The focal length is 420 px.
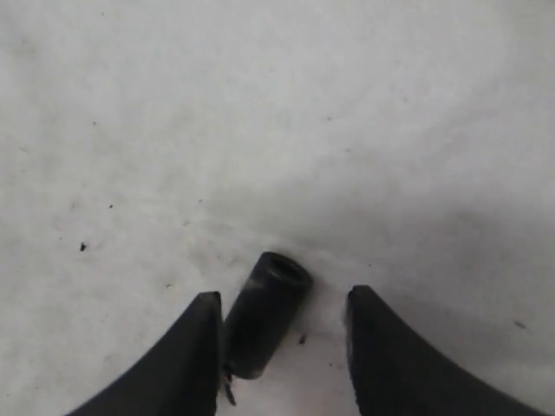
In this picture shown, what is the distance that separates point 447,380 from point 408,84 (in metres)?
0.072

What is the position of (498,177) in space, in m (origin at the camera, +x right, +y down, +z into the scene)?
(0.057, -0.003, 0.112)

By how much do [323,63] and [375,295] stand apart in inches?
2.45

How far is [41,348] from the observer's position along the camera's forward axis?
0.144 meters

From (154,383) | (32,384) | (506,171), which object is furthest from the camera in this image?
(32,384)

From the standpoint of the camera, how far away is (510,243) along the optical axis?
0.116 meters

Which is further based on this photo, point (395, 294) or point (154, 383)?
point (395, 294)

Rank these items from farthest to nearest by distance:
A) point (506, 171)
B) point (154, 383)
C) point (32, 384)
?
point (32, 384) > point (506, 171) > point (154, 383)

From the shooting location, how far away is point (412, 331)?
3.53 inches

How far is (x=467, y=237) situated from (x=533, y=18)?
58 millimetres

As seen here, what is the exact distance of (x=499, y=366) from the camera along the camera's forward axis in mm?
123

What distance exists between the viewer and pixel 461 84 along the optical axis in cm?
11.0

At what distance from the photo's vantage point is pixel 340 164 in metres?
0.118

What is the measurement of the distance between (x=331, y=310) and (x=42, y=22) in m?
0.120

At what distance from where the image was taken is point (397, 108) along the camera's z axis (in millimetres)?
114

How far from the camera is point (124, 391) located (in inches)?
2.87

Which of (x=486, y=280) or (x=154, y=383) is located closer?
(x=154, y=383)

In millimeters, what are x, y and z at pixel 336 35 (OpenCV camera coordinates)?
(15, -41, 114)

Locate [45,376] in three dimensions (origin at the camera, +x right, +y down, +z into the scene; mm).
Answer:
(-80, 64, 146)

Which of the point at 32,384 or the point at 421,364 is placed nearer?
the point at 421,364

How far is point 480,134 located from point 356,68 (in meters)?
0.036

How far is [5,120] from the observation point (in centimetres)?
13.1

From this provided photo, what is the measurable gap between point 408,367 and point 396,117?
0.210 ft
